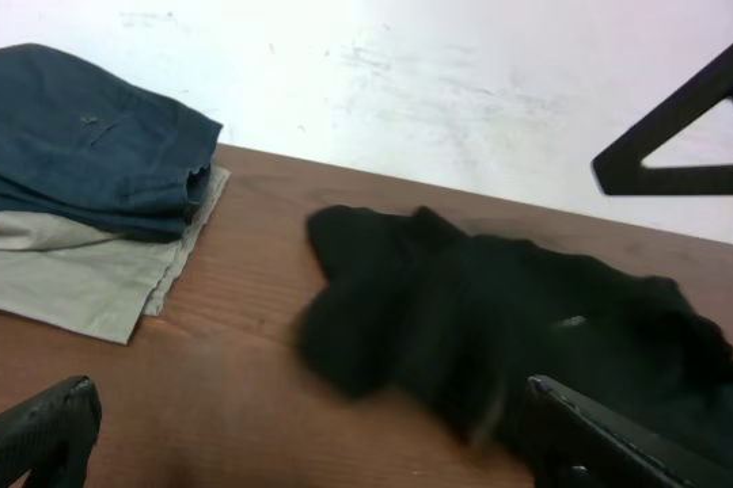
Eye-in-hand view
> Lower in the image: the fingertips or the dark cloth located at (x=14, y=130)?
In the image, the fingertips appear lower than the dark cloth located at (x=14, y=130).
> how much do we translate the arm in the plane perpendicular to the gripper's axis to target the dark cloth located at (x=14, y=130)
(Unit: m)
That's 0.225 meters left and 0.005 meters up.
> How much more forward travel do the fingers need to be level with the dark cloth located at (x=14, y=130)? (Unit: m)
The dark cloth located at (x=14, y=130): 0.263 meters.
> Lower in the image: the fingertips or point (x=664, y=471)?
Point (x=664, y=471) is lower in the image.
